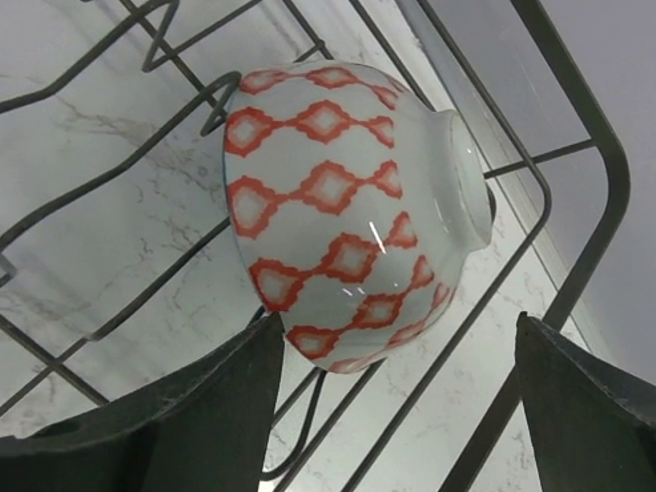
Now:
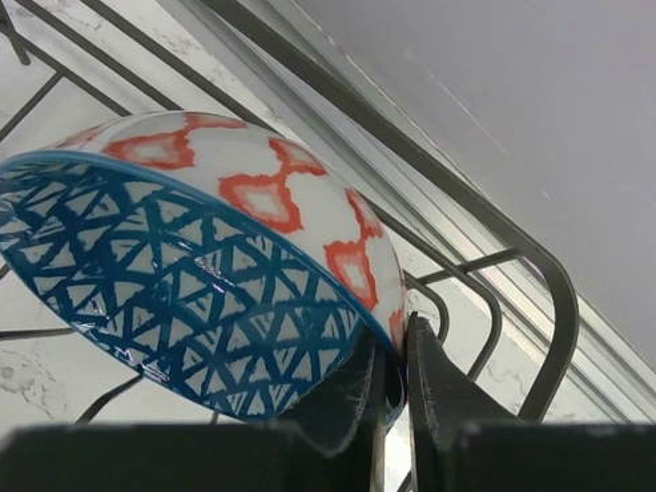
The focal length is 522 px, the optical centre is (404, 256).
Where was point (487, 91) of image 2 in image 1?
hidden
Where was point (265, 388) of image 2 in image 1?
hidden
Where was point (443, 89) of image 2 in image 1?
[522, 67]
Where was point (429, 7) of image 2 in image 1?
[545, 0]
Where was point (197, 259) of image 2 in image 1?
hidden
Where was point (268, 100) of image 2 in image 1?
[411, 31]
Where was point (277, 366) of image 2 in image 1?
hidden
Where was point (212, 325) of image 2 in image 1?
hidden
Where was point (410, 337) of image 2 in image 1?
on the gripper
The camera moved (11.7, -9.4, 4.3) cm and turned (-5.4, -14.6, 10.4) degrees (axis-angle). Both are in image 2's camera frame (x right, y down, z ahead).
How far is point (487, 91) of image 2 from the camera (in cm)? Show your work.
In image 1: hidden, so can't triangulate
Estimated depth ≈ 24.4 cm
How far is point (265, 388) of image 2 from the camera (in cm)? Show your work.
In image 1: hidden, so can't triangulate
Estimated depth ≈ 17.6 cm
